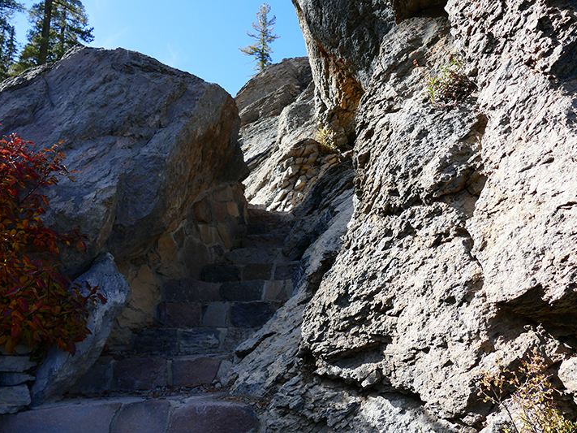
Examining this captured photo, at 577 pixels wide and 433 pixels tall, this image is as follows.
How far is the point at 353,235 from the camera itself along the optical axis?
9.07 ft

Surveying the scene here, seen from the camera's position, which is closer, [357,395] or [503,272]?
[503,272]

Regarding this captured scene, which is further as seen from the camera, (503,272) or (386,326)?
(386,326)

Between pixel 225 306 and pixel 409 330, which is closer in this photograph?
pixel 409 330

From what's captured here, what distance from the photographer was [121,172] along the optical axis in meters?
3.33

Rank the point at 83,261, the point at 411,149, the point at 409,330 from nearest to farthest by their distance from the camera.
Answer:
the point at 409,330 → the point at 411,149 → the point at 83,261

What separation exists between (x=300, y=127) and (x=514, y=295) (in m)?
8.11

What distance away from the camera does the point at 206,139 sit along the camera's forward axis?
175 inches

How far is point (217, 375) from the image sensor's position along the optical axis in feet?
10.1

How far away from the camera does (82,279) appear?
2.89 m

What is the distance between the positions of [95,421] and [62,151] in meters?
2.17

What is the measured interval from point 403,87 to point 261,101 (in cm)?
1168

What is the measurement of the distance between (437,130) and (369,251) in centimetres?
85

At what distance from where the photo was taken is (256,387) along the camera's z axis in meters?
2.65

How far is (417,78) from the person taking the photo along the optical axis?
288cm

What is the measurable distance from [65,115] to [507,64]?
358 centimetres

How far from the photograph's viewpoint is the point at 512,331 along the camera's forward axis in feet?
5.60

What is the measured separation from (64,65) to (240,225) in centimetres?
286

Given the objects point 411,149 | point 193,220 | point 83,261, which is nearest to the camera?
point 411,149

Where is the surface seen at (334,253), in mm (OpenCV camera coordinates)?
(386, 304, 3241)

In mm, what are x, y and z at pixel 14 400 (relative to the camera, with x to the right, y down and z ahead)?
(-1678, 1122, 2386)

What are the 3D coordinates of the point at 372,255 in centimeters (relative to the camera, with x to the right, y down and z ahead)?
(53, 25, 246)

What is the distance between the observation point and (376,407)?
2024 mm
